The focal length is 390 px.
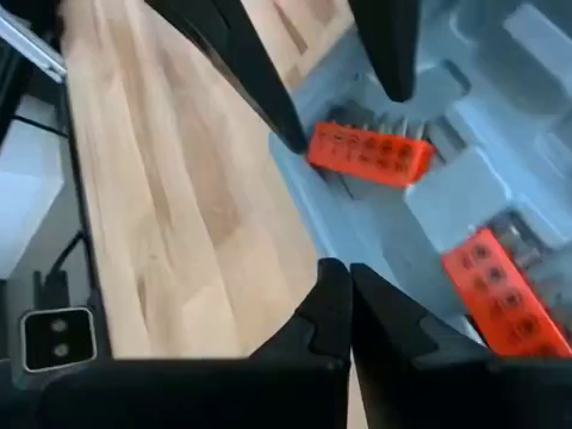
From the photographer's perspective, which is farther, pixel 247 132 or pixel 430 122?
pixel 247 132

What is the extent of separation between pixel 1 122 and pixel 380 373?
0.709 meters

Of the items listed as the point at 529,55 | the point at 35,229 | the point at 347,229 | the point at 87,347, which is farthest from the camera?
the point at 35,229

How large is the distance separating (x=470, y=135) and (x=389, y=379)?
0.085m

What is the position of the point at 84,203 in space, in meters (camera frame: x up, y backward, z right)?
(0.010, -0.369, -0.184)

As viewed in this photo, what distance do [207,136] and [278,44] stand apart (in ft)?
0.230

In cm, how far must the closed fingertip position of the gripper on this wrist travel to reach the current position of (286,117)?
5.2

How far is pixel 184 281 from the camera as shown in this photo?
243 millimetres

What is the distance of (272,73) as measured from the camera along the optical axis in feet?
0.354

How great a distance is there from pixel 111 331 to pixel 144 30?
0.784 ft

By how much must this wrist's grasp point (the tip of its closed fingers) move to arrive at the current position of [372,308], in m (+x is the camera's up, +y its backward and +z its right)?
(0.000, 0.032, -0.002)

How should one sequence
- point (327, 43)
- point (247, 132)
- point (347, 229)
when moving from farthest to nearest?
point (247, 132) → point (327, 43) → point (347, 229)

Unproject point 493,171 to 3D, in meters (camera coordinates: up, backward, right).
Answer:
(0.013, -0.107, 0.060)

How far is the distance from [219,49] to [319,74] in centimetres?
5.3

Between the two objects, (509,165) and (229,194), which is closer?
(509,165)

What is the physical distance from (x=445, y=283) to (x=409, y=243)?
1.8 cm

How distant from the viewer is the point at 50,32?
48.8 centimetres

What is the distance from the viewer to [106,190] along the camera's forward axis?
0.336m

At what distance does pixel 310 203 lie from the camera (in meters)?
0.145

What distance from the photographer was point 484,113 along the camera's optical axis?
119mm

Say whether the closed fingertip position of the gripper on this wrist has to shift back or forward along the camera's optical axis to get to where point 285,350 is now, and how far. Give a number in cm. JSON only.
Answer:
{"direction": "back", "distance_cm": 4.9}

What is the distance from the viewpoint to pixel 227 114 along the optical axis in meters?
0.230

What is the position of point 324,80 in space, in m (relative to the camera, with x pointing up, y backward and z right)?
(0.050, -0.145, 0.015)

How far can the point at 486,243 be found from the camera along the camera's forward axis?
0.343ft

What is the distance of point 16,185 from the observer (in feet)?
7.889

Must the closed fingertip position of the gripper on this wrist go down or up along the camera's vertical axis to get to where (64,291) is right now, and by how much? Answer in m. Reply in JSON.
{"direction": "down", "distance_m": 0.042}

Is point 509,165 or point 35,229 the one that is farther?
point 35,229
